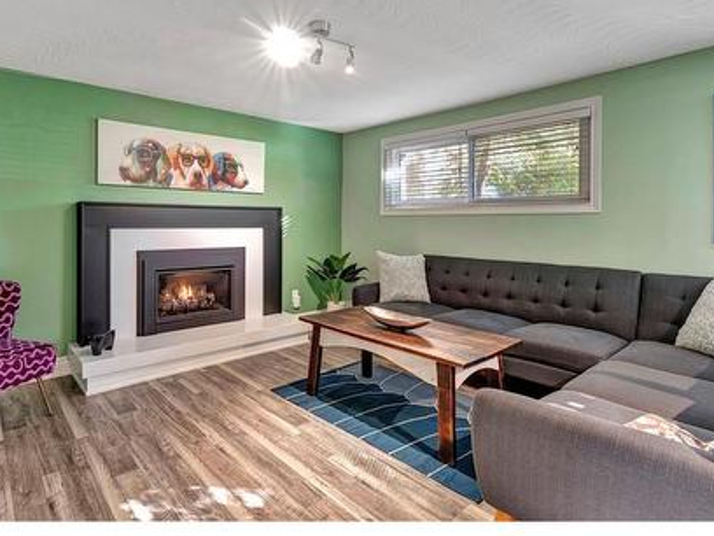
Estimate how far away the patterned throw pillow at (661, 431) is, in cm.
135.5
